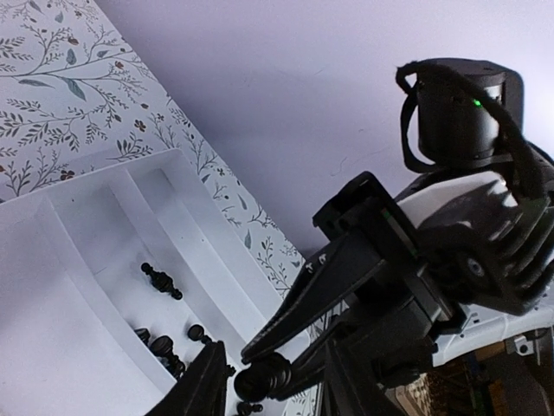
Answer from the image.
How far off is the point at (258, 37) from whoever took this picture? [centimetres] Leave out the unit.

38.8

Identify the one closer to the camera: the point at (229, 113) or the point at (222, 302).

point at (222, 302)

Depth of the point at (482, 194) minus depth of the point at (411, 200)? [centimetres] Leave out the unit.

-7.2

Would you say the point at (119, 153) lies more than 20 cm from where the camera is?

Yes.

